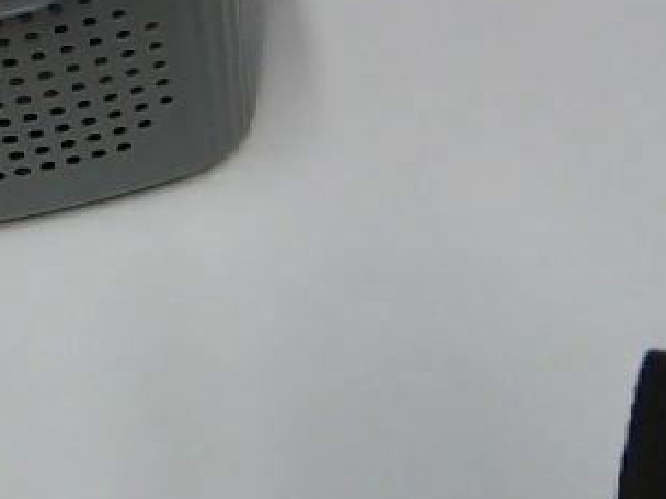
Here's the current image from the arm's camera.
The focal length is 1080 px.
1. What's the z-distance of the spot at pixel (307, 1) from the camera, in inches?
approx. 20 inches
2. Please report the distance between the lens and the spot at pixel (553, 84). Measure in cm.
approx. 49 centimeters
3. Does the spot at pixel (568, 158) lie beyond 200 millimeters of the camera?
yes
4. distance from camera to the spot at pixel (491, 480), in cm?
approx. 38 centimeters
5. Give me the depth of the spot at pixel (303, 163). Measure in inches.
approx. 18 inches
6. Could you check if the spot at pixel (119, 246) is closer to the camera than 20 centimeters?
no
